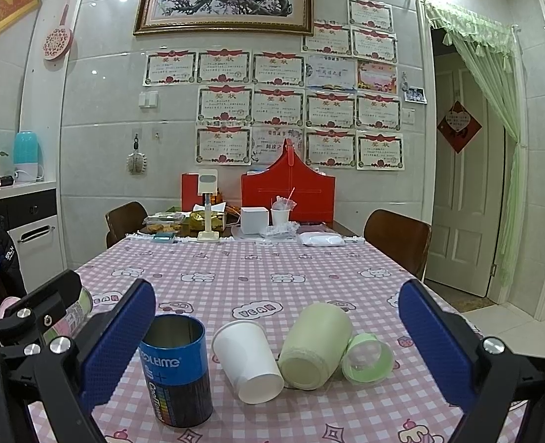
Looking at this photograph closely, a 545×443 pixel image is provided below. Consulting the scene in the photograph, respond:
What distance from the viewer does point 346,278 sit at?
0.695 m

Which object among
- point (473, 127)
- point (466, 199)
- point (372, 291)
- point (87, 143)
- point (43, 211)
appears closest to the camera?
point (372, 291)

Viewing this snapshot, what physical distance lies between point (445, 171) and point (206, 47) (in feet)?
6.715

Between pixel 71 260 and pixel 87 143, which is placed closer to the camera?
pixel 87 143

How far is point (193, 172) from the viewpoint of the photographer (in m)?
1.472

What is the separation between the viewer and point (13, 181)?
1.170 meters

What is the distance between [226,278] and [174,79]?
1153mm

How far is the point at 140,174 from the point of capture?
4.762 feet

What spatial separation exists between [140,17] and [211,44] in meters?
0.455

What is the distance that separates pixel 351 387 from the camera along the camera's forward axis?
1.079ft

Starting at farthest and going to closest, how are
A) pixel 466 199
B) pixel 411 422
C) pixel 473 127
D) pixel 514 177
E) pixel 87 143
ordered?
pixel 466 199
pixel 473 127
pixel 514 177
pixel 87 143
pixel 411 422

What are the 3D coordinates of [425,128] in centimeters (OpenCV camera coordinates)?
(86.9, -51.0, 151.6)

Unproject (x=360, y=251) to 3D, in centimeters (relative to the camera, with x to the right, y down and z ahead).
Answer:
(26.8, 9.4, 90.7)

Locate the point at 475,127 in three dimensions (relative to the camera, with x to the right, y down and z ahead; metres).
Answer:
(1.580, -0.697, 1.905)

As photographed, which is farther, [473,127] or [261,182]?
[473,127]

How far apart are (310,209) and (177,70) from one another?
96.0 centimetres

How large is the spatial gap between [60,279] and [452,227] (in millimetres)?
2628

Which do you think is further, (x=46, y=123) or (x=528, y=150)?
(x=528, y=150)

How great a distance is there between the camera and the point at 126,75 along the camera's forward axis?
1.343 m

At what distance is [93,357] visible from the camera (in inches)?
2.68

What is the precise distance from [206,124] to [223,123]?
0.285ft

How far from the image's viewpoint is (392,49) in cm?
141.4

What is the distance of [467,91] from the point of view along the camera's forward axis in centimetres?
189.8
